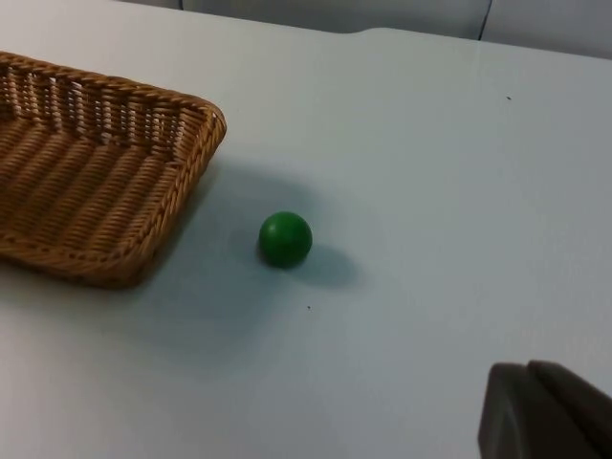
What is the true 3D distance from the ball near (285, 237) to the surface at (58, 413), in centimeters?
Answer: 20.7
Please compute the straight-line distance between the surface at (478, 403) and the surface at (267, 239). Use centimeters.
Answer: 20.4
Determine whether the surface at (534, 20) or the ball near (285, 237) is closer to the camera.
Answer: ball near (285, 237)
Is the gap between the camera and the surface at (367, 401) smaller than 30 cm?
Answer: No
